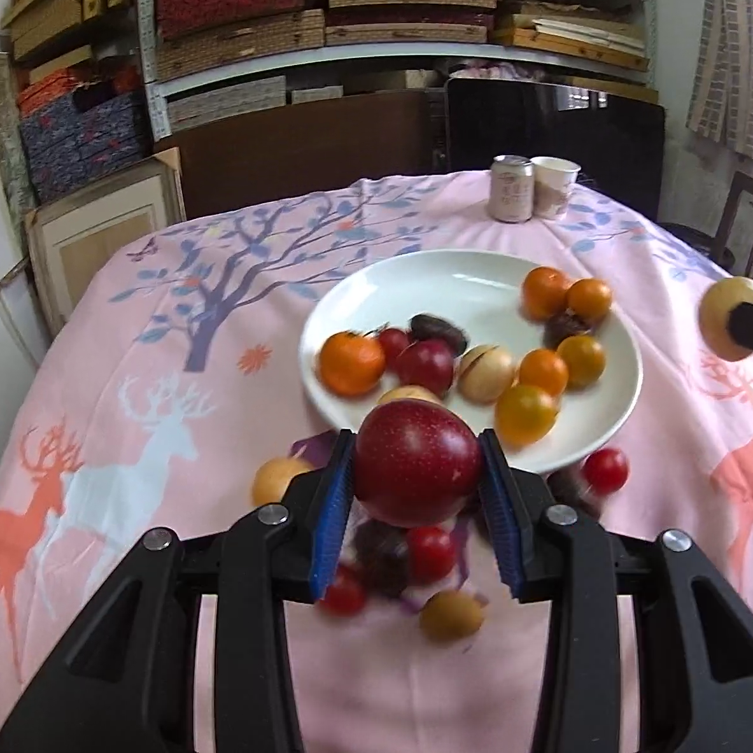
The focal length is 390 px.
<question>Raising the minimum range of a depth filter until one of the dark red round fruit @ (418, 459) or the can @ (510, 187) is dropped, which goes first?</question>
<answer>the dark red round fruit</answer>
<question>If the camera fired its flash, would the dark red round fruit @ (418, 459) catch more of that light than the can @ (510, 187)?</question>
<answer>yes</answer>
